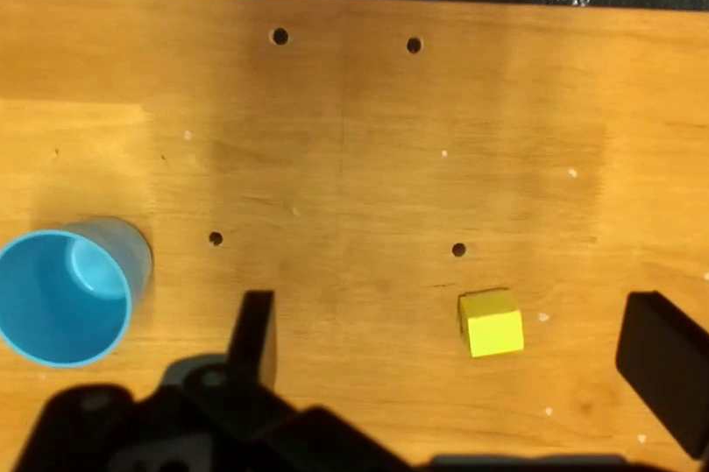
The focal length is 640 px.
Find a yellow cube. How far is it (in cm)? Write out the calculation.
Location: (489, 308)
Opposite edges: (486, 290), (495, 353)
Size in pixels = sqrt((495 - 486)**2 + (353 - 290)**2) = 64 px
Physical size ~ 4.1 cm
Depth = focal length * physical size / size in pixels = 640 * 4.1 / 64 = 41.0 cm
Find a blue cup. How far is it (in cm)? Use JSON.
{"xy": [68, 273], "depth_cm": 43.2}
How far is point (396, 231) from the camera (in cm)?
42.1
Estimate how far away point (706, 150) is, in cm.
40.8
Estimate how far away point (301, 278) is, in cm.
42.8
